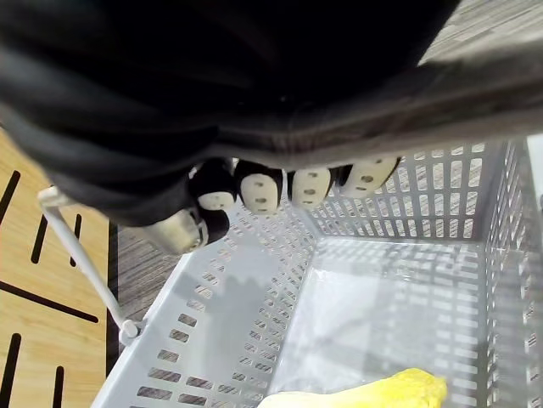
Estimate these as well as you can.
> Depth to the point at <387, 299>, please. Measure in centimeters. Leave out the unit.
29.4
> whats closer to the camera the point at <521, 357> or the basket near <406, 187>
point at <521, 357>
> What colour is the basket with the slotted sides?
The basket is light grey.
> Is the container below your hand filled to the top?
No, it's mostly empty.
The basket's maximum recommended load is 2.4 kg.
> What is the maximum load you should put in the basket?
2.4 kg
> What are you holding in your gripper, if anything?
Nothing that I can see
